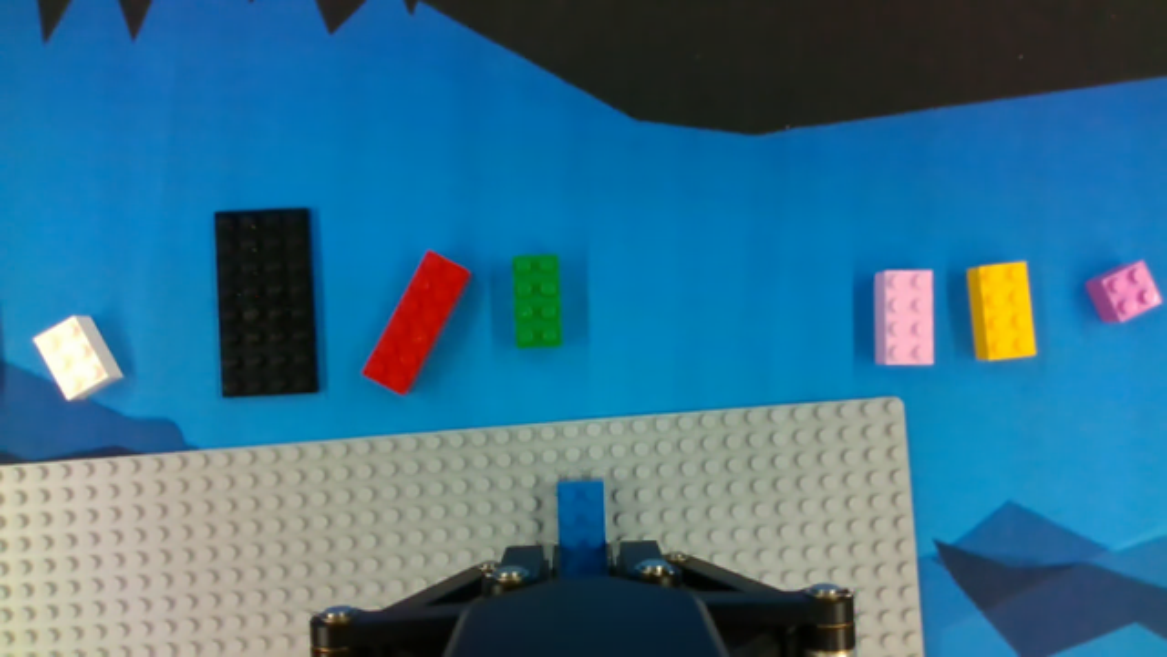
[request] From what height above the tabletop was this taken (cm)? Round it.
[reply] 29cm
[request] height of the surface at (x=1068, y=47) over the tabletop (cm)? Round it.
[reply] 0cm
